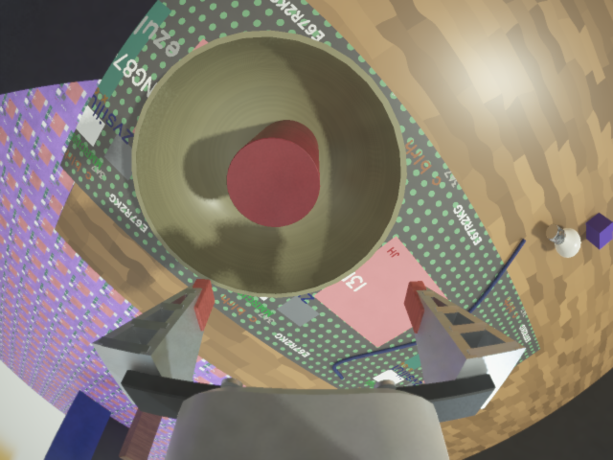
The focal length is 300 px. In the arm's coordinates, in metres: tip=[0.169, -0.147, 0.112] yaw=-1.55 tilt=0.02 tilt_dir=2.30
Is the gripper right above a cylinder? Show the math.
Cylinder: pixel (276, 174)
Spot straight below the gripper: (312, 206)
Offset right in the picture ≈ -0.014 m
Offset up in the picture ≈ 0.039 m
Picture right, in the arm's axes = (cos(yaw), sin(yaw)) = (cos(-1.55), sin(-1.55)) = (0.021, -1.000)
Picture up, in the arm's axes = (-sin(yaw), cos(yaw)) = (1.000, 0.021)
Move = offset right * picture right + offset up * picture up = -0.014 * (0.021, -1.000) + 0.039 * (1.000, 0.021) = (0.039, 0.015) m
Target = tip + move = (0.169, -0.147) + (0.039, 0.015) = (0.208, -0.132) m
Length of the move = sqrt(0.039^2 + 0.015^2) = 0.042 m
Lined up (within 0.02 m)? 0.042 >= 0.02, so no
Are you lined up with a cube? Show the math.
Cube: pixel (599, 230)
Spot straight below the gripper: (312, 206)
Offset right in the picture ≈ 0.262 m
Offset up in the picture ≈ -0.006 m
Picture right, in the arm's axes = (cos(yaw), sin(yaw)) = (cos(-1.55), sin(-1.55)) = (0.021, -1.000)
Picture up, in the arm's axes = (-sin(yaw), cos(yaw)) = (1.000, 0.021)
Move = offset right * picture right + offset up * picture up = 0.262 * (0.021, -1.000) + (-0.006) * (1.000, 0.021) = (0.000, -0.262) m
Target = tip + move = (0.169, -0.147) + (0.000, -0.262) = (0.169, -0.409) m
Length of the move = sqrt(0.000^2 + (-0.262)^2) = 0.262 m
Lined up (within 0.02 m)? 0.262 >= 0.02, so no
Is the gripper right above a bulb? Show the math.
Bulb: pixel (564, 240)
Spot straight below the gripper: (312, 206)
Offset right in the picture ≈ 0.210 m
Offset up in the picture ≈ -0.015 m
Picture right, in the arm's axes = (cos(yaw), sin(yaw)) = (cos(-1.55), sin(-1.55)) = (0.021, -1.000)
Picture up, in the arm's axes = (-sin(yaw), cos(yaw)) = (1.000, 0.021)
Move = offset right * picture right + offset up * picture up = 0.210 * (0.021, -1.000) + (-0.015) * (1.000, 0.021) = (-0.011, -0.210) m
Target = tip + move = (0.169, -0.147) + (-0.011, -0.210) = (0.158, -0.357) m
Length of the move = sqrt((-0.011)^2 + (-0.210)^2) = 0.210 m
Lined up (within 0.02 m)? 0.210 >= 0.02, so no
